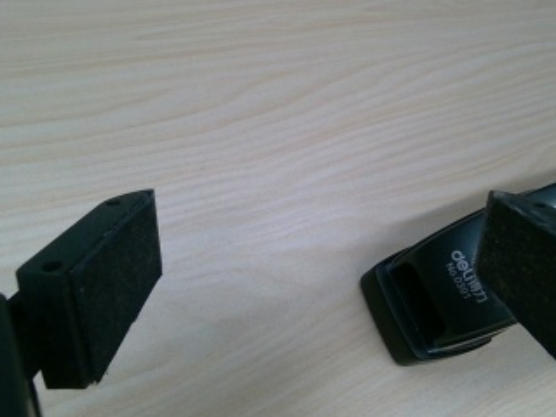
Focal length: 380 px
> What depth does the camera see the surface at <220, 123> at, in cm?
about 21.8cm
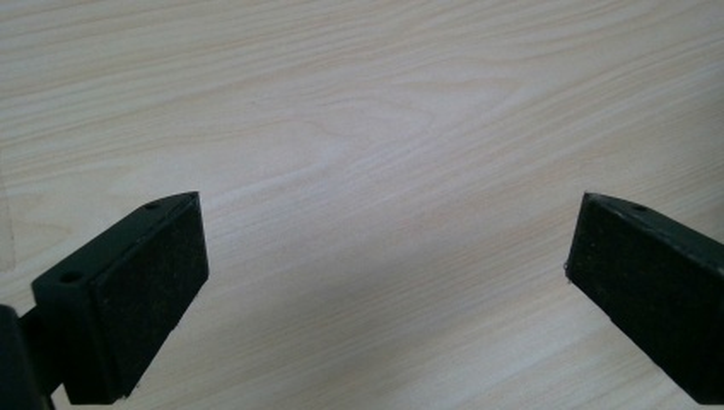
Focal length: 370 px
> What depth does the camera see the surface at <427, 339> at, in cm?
about 15.9cm
